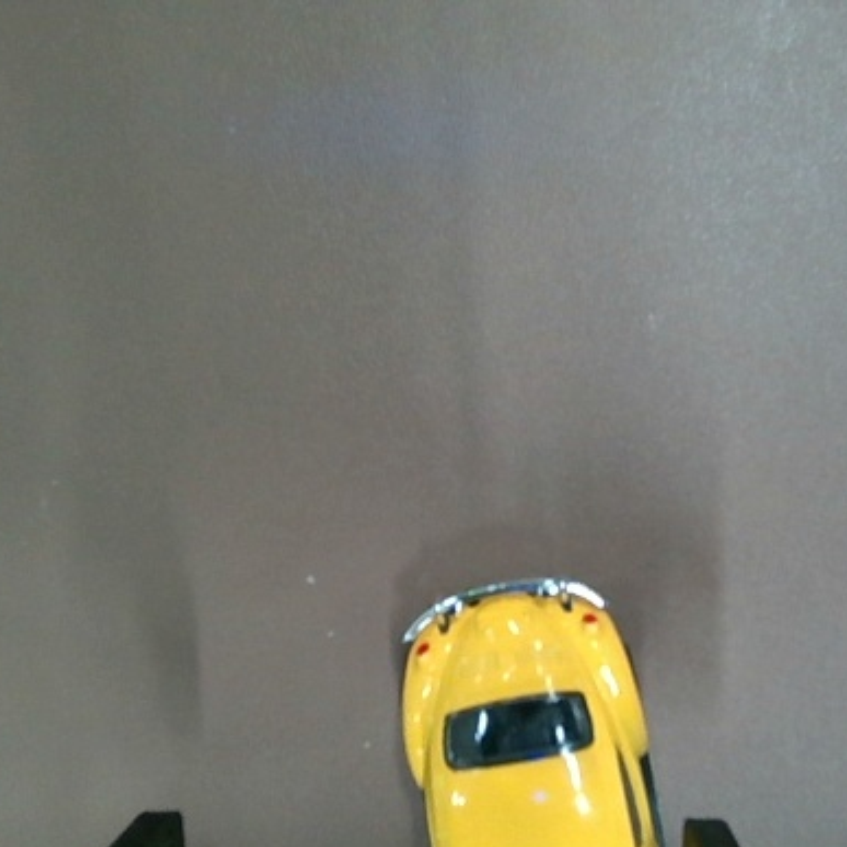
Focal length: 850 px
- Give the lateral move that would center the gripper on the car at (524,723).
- 15 mm right
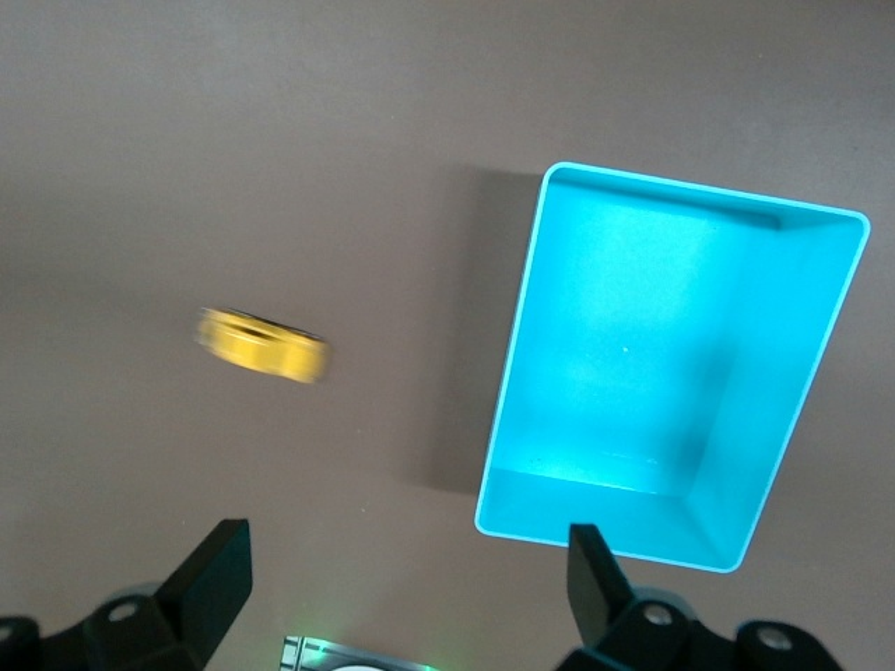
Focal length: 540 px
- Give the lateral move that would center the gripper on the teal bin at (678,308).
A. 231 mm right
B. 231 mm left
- A. 231 mm right
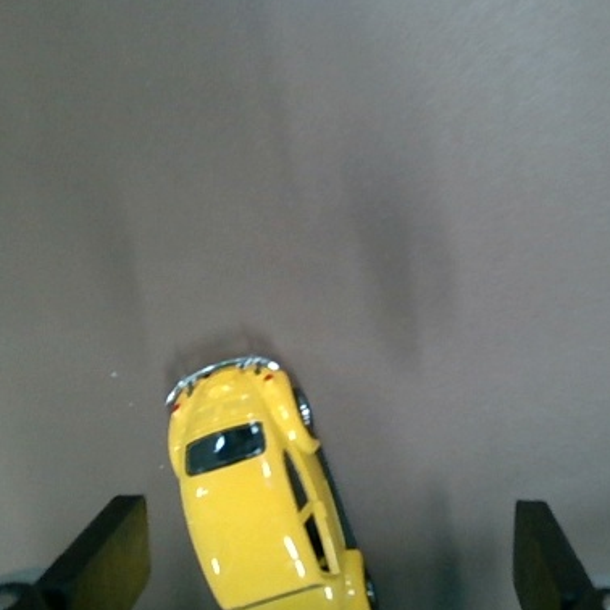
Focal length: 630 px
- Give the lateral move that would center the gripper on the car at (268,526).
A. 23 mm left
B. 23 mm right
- A. 23 mm left
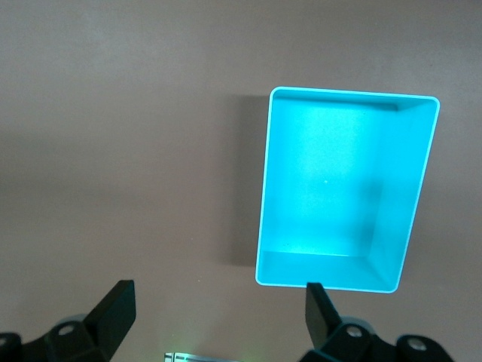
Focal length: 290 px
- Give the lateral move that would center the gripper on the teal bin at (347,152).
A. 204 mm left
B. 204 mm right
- B. 204 mm right
